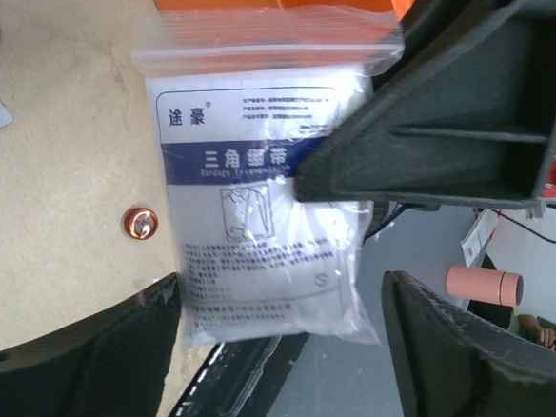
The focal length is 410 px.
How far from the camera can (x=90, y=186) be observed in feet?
1.029

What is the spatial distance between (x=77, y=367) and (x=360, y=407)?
1.989ft

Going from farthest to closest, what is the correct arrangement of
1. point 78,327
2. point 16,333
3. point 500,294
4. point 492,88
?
point 500,294
point 16,333
point 492,88
point 78,327

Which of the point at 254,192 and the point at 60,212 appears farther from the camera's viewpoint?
the point at 60,212

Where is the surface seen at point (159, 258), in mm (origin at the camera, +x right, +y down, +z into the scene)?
(-100, 43, 358)

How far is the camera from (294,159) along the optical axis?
130mm

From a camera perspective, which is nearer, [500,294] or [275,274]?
[275,274]

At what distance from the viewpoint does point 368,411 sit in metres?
0.618

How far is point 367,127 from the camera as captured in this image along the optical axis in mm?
124

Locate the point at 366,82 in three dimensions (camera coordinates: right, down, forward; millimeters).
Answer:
(29, -41, 131)

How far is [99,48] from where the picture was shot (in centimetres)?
31.2

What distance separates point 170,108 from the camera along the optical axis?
129 mm

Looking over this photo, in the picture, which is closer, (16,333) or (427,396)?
(427,396)

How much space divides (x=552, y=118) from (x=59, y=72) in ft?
0.986

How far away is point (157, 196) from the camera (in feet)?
1.160

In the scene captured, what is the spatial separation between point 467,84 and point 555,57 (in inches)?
0.99

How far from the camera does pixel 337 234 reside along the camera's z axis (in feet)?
0.451

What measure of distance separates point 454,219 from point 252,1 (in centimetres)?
69.9

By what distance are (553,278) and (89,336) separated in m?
2.985

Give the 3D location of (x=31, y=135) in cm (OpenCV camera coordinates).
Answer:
(-16.3, -4.8, 28.4)

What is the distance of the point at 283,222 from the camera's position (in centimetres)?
13.3

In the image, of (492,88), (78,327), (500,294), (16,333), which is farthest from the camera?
(500,294)

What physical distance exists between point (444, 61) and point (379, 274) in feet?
1.757
